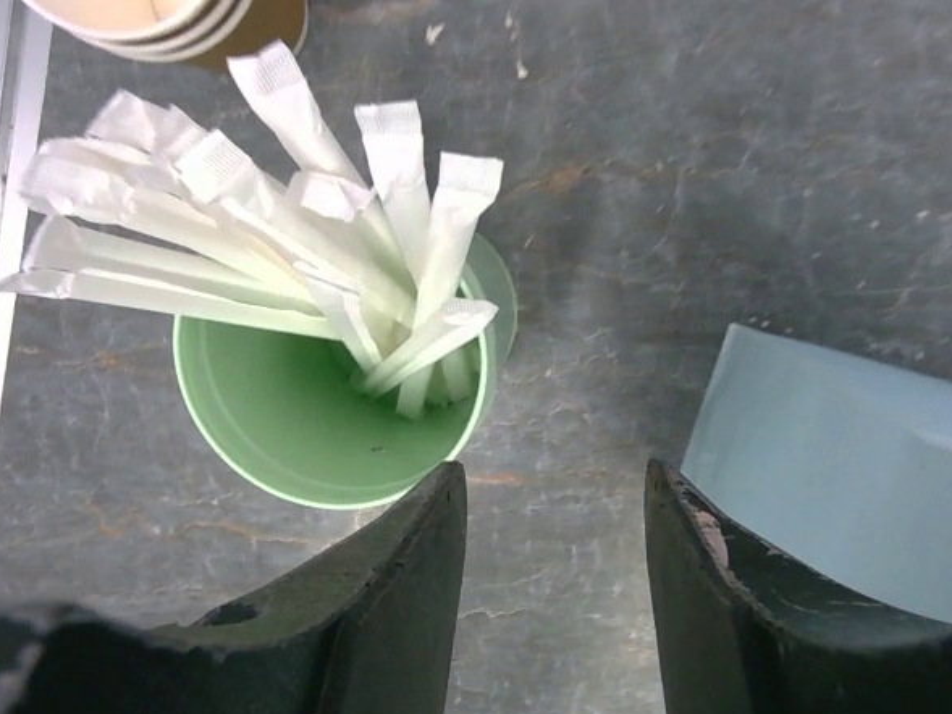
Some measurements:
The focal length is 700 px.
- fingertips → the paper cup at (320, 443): 16.5 cm.
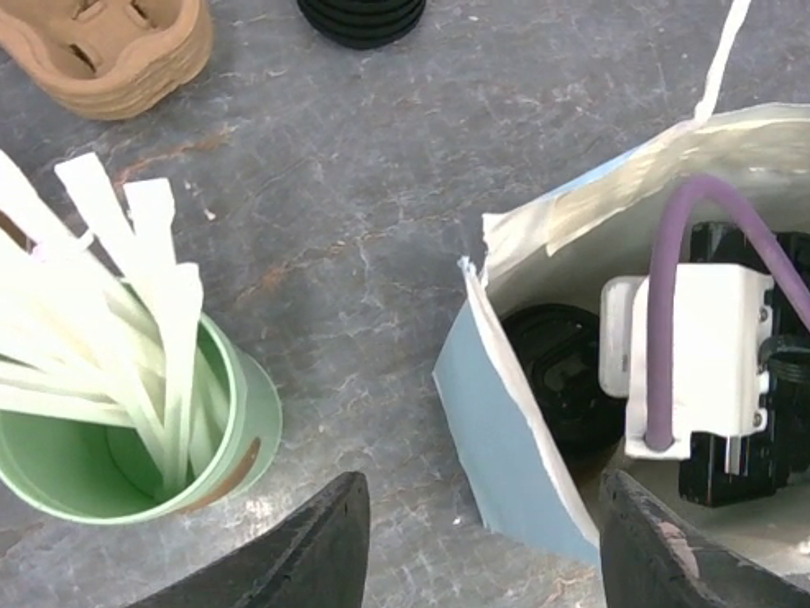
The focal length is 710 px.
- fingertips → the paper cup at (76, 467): 29.6 cm.
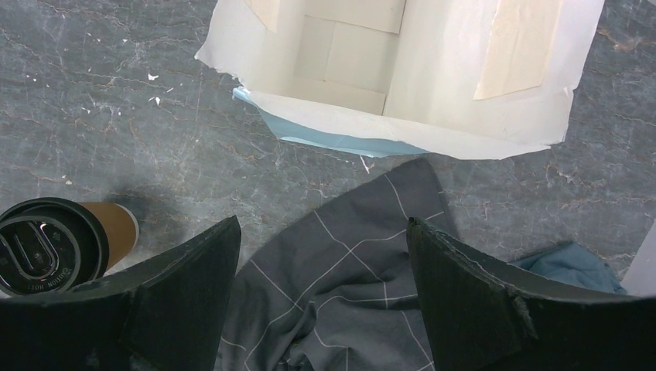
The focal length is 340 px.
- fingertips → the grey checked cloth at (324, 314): 20.9 cm.
